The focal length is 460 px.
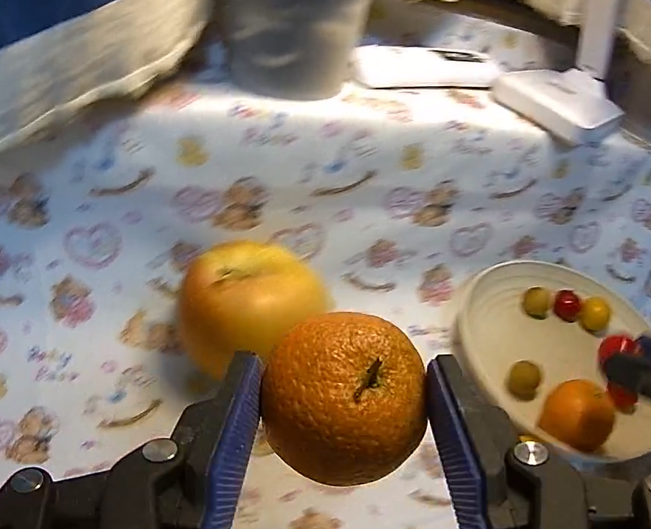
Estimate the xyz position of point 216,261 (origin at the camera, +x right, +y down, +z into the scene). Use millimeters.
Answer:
(-59, -1, 244)

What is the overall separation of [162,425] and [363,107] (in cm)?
21.7

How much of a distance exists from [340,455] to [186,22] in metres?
0.208

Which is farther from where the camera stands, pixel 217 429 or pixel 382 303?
pixel 382 303

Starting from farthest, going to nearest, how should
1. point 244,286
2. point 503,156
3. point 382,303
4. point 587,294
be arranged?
point 587,294 → point 382,303 → point 503,156 → point 244,286

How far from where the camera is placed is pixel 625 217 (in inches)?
14.55

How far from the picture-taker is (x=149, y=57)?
0.621ft

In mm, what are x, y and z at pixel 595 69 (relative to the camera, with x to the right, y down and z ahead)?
(234, -168, 323)

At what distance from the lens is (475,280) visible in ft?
1.104

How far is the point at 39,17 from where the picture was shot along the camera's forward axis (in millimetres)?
144

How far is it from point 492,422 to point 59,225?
0.845 ft

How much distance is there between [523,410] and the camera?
0.275 m

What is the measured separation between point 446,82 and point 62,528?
1.083ft

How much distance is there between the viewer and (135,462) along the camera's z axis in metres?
0.072

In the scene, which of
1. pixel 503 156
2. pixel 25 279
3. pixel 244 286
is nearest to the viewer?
pixel 244 286

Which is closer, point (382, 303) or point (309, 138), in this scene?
point (309, 138)

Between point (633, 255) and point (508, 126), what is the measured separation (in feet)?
0.721

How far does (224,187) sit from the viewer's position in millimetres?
257

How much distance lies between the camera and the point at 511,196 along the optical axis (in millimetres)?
320

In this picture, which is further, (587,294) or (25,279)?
(587,294)

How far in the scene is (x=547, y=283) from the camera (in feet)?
1.218

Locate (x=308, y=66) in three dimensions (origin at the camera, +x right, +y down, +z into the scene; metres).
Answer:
(-0.010, -0.110, 0.240)

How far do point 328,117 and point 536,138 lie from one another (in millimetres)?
153
